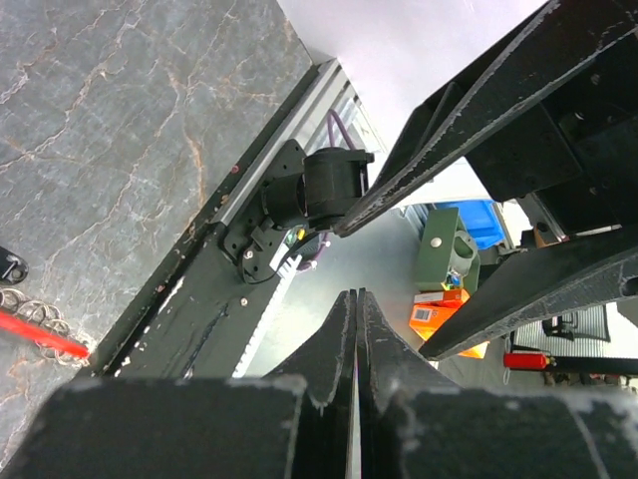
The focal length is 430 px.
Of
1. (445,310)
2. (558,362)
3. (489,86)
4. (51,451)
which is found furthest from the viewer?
(558,362)

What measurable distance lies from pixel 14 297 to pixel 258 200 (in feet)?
0.863

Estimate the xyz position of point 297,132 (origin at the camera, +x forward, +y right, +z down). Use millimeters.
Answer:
(619, -29, -153)

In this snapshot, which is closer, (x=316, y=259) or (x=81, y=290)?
(x=81, y=290)

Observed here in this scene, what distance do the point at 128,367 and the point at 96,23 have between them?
31.3cm

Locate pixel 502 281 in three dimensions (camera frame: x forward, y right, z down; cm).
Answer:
(17.6, 7.8, 1.8)

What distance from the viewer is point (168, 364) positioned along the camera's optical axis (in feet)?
1.405

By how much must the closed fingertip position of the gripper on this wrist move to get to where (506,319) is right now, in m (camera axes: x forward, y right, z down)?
(0.004, 0.056, 0.011)

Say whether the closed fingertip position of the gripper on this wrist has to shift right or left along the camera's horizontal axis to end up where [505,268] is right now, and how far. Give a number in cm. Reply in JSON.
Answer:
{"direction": "right", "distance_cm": 7.0}

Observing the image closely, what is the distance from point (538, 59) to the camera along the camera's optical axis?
127mm

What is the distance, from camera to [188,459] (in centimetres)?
3.0

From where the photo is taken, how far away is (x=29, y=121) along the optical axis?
36.1cm

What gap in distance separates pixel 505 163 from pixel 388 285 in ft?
1.980

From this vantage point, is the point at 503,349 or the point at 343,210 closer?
the point at 343,210

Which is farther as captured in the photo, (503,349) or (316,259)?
(503,349)

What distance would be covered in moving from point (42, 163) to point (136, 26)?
17.3 cm

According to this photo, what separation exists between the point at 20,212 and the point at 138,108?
0.146 metres

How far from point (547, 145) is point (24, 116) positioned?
381 millimetres

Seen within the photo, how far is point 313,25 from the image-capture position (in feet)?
2.194

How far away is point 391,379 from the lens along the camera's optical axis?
0.071 meters

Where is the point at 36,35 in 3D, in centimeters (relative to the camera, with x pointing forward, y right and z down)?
(37.2, -22.8, -16.6)

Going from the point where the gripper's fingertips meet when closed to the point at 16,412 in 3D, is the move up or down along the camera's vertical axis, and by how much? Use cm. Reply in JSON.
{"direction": "down", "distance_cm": 10.7}

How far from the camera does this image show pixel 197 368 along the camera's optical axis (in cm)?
44.8

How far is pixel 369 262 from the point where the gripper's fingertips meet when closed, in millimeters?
583

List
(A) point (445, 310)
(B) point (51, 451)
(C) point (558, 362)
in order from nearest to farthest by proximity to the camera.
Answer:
(B) point (51, 451) < (A) point (445, 310) < (C) point (558, 362)

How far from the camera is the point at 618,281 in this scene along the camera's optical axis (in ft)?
0.459

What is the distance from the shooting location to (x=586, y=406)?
3.0 cm
